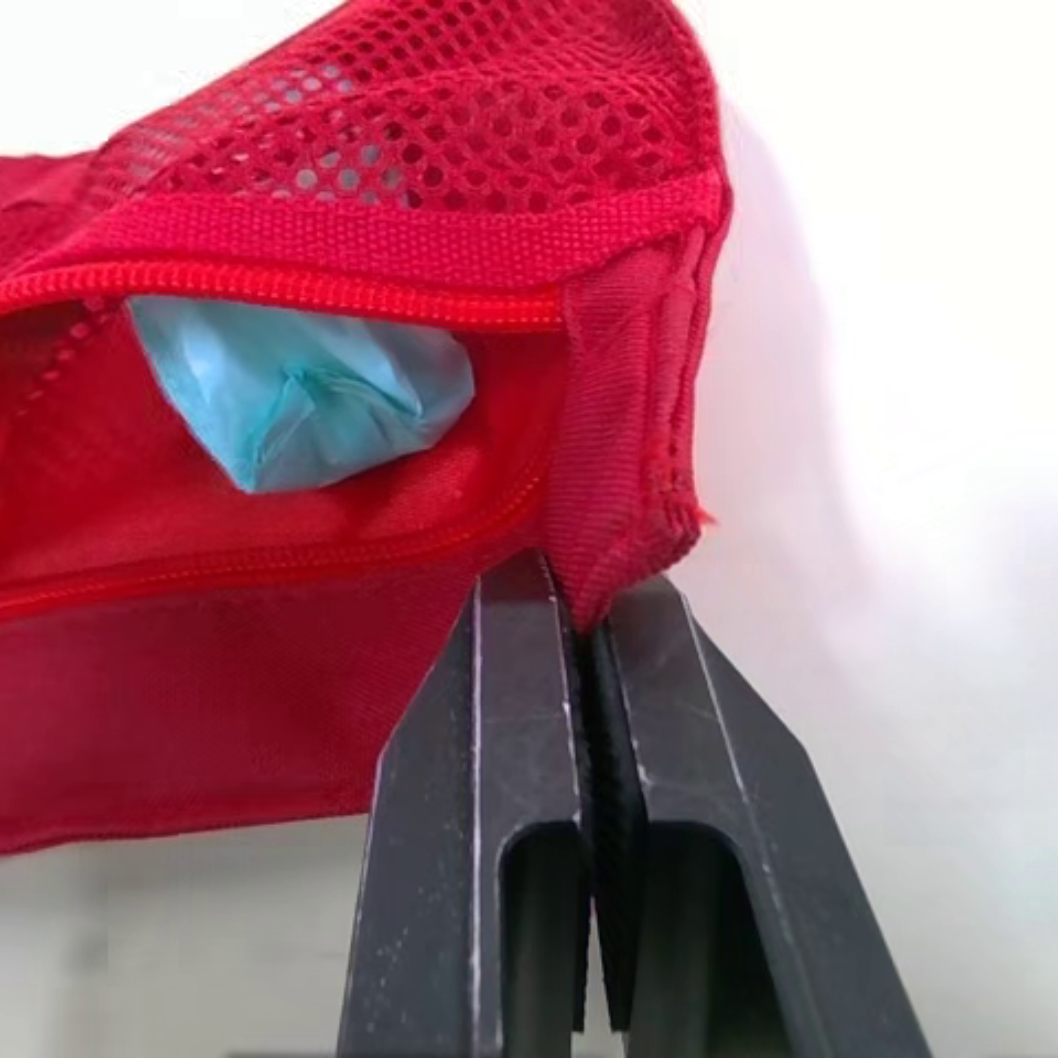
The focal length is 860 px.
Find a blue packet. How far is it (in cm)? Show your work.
Position in the image: (305, 391)
Edge pixels: (162, 388), (453, 423)
Size in pixels = √((453 − 162)² + (423 − 388)²) = 293 px
Real size ≈ 3.9 cm
Depth = focal length × real size ÷ size in pixels = 860 × 3.9 ÷ 293 = 11.4 cm
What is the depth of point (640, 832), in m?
0.060
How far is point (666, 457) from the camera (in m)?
0.081
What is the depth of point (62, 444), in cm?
12.2
